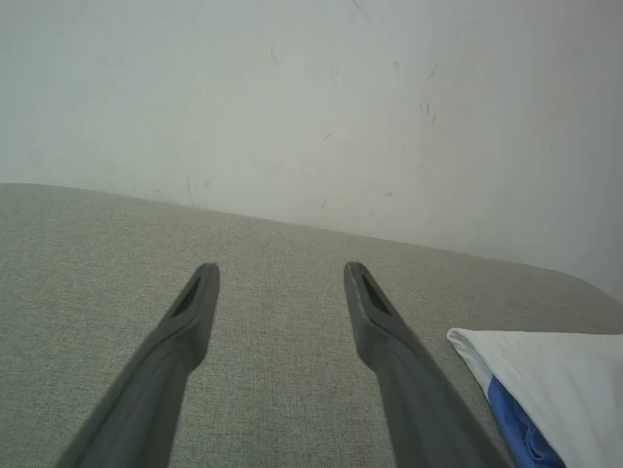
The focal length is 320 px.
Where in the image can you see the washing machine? I don't see the washing machine anywhere in the frame.
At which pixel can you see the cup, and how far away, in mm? No cup in view, so I can't say.
Point to the pale wall, then give the depth in mm. (295, 97), 514mm
If I'm looking through this camera, how far away is point (280, 443)? 200mm.
Looking at this photo, what's the depth of point (311, 247)? Estimated at 423mm.
